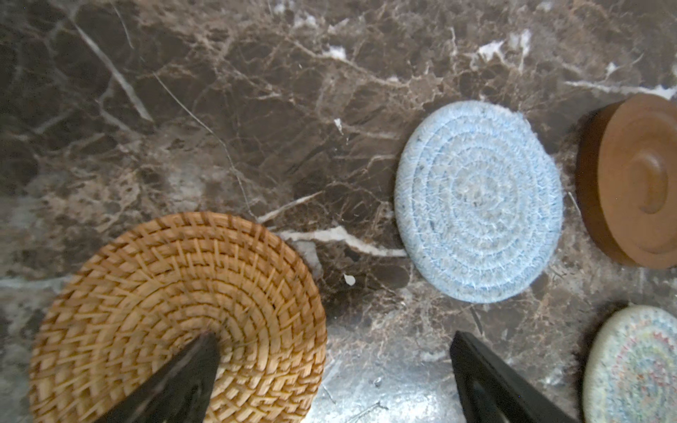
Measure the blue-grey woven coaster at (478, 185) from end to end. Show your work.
True size ≈ 10.2 cm
Opposite edges: (478, 101), (478, 302)
Size in pixels = 302 − 101 = 201 px
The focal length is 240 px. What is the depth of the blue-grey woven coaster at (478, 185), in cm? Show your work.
Depth = focal length × true size ÷ size in pixels = 240 × 10.2 ÷ 201 = 12.2 cm
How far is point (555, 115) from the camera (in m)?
0.154
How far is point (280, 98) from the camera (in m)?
0.112
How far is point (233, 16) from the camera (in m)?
0.108
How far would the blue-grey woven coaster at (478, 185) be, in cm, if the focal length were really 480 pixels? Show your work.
Depth = focal length × true size ÷ size in pixels = 480 × 10.2 ÷ 201 = 24.4 cm
